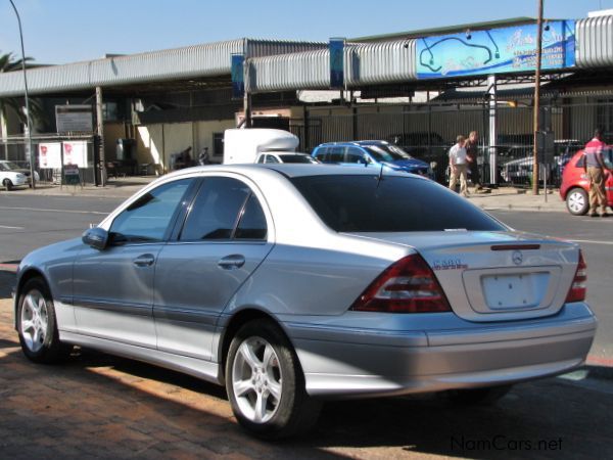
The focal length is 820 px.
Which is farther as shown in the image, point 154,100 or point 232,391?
point 154,100

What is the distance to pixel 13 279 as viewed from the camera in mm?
11164

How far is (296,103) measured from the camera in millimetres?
40094

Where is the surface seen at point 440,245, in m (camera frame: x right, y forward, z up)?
(0.69, 4.23, -0.08)

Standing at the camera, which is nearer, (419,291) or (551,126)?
(419,291)

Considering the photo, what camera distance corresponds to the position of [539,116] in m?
24.3

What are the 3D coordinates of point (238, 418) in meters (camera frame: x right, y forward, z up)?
(-0.39, 4.71, -1.08)

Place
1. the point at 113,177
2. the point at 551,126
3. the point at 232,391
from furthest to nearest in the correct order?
the point at 113,177 → the point at 551,126 → the point at 232,391

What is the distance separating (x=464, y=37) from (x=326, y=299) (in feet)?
86.9

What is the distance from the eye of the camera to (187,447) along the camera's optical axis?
449 cm

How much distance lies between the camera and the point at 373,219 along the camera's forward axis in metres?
4.76

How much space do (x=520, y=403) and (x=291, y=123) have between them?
109ft

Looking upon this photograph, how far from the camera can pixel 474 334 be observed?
409 centimetres

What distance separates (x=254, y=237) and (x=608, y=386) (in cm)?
287

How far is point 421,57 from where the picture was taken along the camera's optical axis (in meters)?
30.5

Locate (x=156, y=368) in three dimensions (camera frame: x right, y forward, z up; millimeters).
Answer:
(-1152, 6328, -1066)

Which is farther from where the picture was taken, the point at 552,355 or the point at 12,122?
the point at 12,122

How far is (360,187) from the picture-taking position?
5.09 metres

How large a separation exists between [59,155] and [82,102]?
15.3 meters

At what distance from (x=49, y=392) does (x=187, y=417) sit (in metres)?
1.18

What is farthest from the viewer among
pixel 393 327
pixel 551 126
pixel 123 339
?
pixel 551 126

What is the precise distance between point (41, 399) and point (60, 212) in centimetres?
2097

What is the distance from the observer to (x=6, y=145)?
171 ft
